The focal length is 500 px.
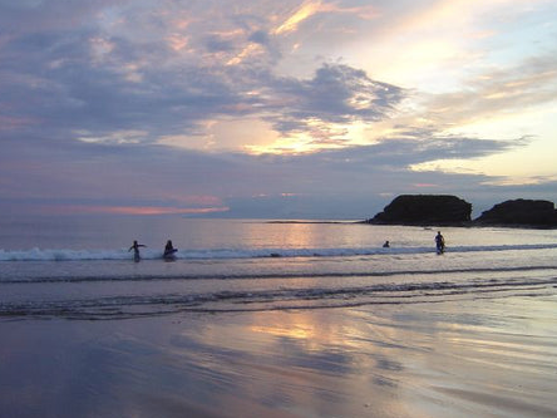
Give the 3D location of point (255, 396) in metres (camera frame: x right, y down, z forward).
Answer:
(-0.30, 2.38, 6.29)

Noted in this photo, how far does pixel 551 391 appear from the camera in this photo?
21.5ft

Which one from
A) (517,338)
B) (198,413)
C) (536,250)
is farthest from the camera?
(536,250)

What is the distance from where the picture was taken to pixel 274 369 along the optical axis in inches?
301

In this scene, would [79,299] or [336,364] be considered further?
[79,299]

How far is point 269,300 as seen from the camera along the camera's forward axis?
651 inches

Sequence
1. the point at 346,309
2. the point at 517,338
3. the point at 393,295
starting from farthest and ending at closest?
the point at 393,295
the point at 346,309
the point at 517,338

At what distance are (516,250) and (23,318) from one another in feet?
151

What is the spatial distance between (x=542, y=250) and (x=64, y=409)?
49.4 meters

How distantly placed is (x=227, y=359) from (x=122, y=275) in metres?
17.5

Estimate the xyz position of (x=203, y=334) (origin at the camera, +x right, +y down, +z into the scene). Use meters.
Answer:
(-1.58, 2.66, 10.47)

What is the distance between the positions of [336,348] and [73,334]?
5366mm

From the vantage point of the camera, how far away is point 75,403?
19.3ft

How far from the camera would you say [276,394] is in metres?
6.36

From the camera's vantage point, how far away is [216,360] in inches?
321

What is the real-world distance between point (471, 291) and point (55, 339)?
15.2 m

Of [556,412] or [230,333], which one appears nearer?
[556,412]

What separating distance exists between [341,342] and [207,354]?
279 cm

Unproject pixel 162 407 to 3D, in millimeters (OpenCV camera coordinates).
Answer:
(-1365, 2335, 5805)

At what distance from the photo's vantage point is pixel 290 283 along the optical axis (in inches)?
873

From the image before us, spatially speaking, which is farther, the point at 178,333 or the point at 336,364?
the point at 178,333

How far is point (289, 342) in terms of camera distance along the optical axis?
385 inches

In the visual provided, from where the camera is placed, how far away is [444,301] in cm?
1639
